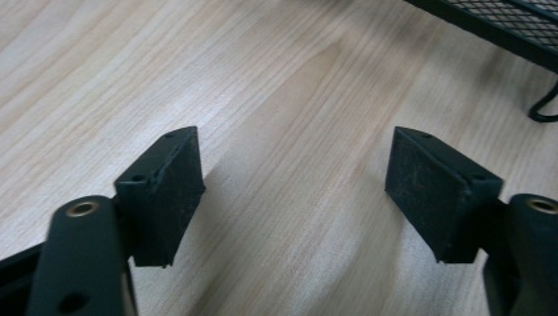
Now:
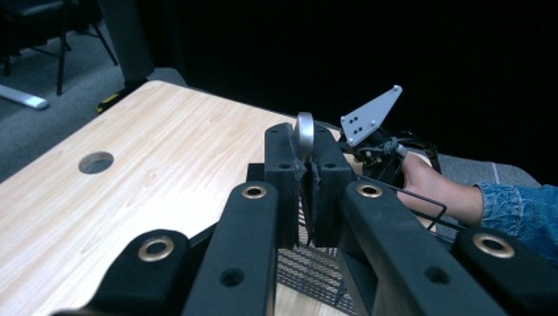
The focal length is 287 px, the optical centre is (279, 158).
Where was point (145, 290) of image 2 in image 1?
on the gripper
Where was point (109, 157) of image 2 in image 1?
out of view
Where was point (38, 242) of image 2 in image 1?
out of view
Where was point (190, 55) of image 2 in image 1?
out of view
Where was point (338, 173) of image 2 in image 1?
on the gripper
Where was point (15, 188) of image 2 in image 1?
out of view
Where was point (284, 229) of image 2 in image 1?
on the gripper
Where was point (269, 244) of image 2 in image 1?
on the gripper
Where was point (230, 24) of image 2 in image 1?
out of view
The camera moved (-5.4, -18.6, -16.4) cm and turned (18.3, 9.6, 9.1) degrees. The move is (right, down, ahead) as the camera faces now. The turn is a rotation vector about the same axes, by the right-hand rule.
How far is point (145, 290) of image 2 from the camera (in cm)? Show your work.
In image 1: it moves with the camera, so can't triangulate
Estimated depth ≈ 4.9 cm
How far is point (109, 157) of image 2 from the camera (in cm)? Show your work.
In image 1: out of view, so can't triangulate
Estimated depth ≈ 45.8 cm
